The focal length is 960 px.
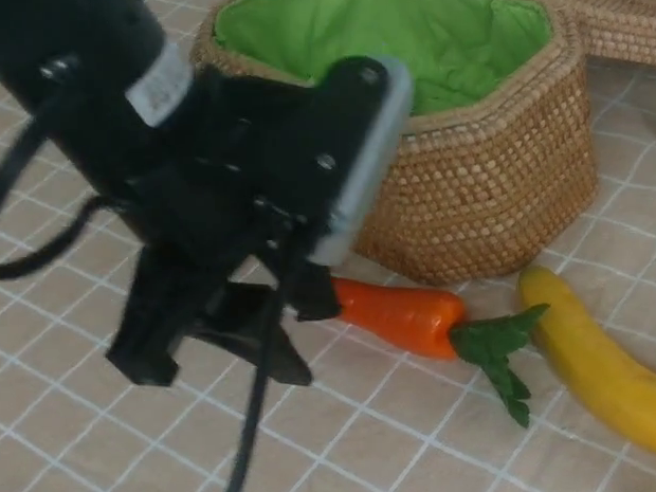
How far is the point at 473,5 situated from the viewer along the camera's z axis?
0.630 m

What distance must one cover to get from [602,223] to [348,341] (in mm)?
185

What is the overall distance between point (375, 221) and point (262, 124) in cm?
22.8

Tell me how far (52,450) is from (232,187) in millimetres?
300

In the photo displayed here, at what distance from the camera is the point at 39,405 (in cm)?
63.3

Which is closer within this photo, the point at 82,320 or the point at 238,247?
the point at 238,247

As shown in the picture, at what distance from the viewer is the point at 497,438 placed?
0.518m

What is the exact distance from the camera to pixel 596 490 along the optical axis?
0.479 metres

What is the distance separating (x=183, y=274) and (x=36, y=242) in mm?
413

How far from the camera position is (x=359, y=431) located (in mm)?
548

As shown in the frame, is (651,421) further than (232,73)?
No

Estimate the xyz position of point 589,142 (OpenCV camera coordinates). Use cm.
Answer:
(16.6, -6.6, 59.8)

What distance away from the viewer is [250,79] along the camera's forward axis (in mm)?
378

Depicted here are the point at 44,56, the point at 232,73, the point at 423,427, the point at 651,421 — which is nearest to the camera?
the point at 44,56

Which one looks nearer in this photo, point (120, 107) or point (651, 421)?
point (120, 107)

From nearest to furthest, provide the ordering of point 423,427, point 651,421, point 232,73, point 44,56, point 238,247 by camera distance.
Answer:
point 44,56 < point 238,247 < point 651,421 < point 423,427 < point 232,73

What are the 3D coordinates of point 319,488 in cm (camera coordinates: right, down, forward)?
(-0.5, 13.3, 52.8)

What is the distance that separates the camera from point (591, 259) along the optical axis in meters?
0.600

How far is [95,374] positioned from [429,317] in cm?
22.9

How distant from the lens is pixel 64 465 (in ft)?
1.936

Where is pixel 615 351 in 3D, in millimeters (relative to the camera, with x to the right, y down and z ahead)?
(154, 57, 502)

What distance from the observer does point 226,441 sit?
0.568 metres

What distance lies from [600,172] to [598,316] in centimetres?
13.7
